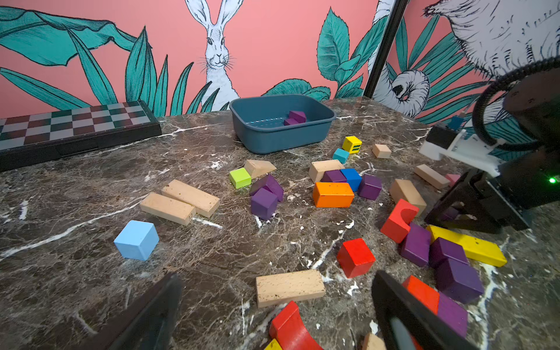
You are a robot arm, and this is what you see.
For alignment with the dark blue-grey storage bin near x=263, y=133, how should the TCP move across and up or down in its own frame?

2.3 centimeters left, 2.8 centimeters down

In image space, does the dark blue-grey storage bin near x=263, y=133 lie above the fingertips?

yes

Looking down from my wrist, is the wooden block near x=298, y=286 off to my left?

no

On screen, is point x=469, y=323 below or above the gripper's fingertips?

below

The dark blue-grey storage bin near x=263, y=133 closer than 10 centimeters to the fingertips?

no

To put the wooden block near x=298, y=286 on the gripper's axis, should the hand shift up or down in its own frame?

down

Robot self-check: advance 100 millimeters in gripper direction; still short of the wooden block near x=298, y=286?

no

